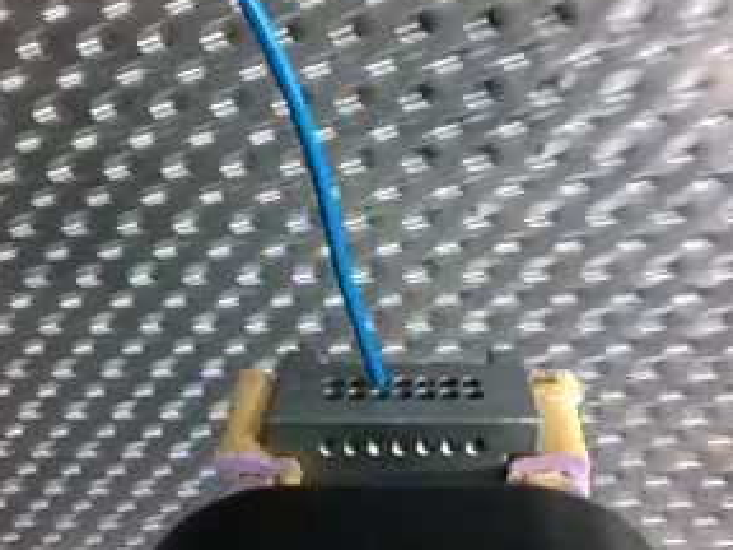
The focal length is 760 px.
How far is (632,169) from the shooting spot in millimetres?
229

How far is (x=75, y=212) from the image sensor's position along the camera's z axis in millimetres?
282

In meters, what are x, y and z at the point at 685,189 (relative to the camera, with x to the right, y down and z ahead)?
(0.097, -0.026, 0.230)

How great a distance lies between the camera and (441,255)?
0.828ft

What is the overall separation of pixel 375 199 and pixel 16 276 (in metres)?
0.147

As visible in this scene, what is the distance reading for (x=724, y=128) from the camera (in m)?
0.220

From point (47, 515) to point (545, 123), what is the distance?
277 millimetres

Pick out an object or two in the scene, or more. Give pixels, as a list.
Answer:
- black connector (400,431)
- blue cable (314,166)

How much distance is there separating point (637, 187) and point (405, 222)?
0.238 feet

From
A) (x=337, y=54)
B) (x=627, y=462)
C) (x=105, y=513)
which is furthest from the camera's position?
(x=105, y=513)

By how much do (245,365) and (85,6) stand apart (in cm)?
13.9

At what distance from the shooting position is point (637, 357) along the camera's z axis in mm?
258

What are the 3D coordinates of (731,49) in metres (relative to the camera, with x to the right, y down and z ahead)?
(0.101, -0.062, 0.211)

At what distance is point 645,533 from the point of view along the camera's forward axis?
297 mm

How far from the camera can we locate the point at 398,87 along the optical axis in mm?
228

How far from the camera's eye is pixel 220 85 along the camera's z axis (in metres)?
0.253

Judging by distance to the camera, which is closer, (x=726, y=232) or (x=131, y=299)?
(x=726, y=232)

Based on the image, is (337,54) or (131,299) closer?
(337,54)
